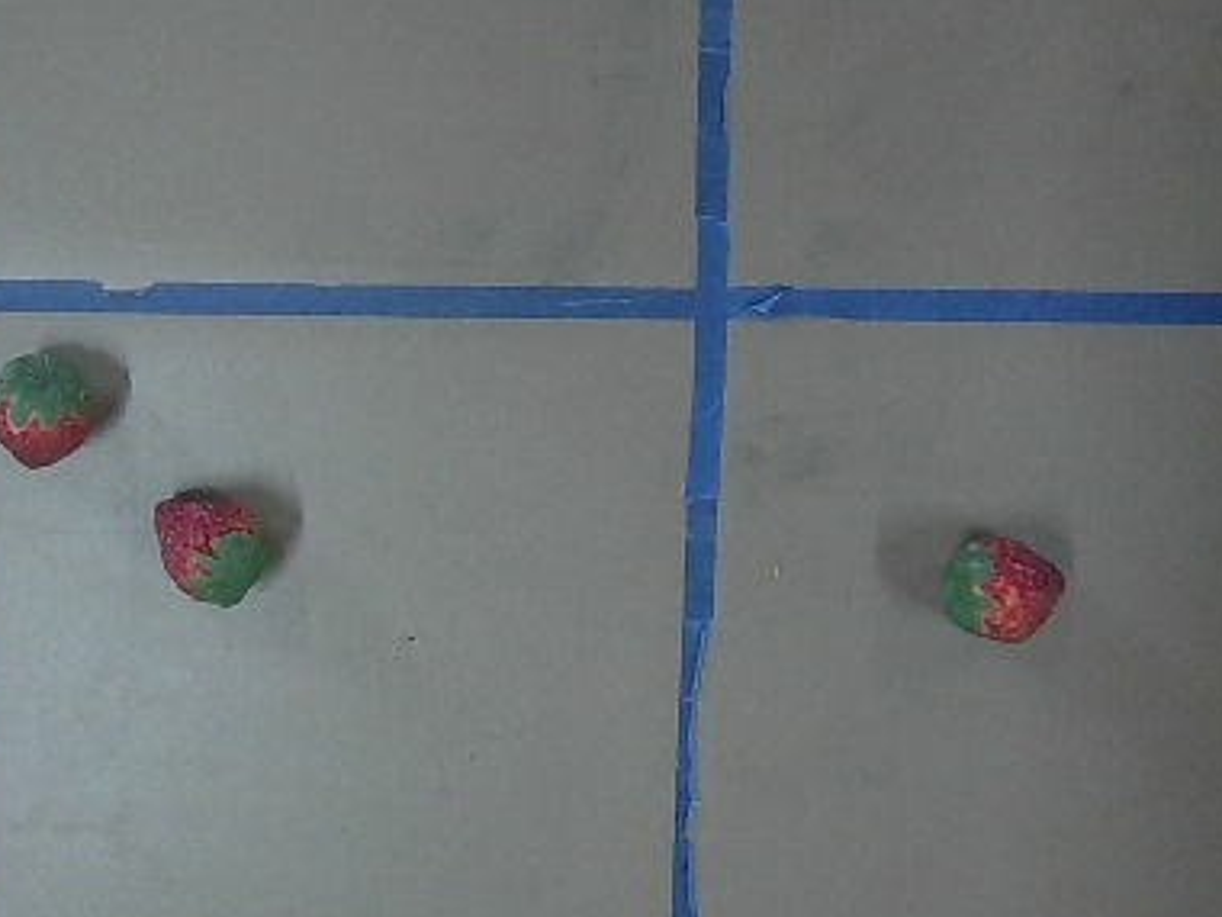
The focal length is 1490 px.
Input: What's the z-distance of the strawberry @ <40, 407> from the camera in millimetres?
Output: 441mm.
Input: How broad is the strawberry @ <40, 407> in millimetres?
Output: 32mm.
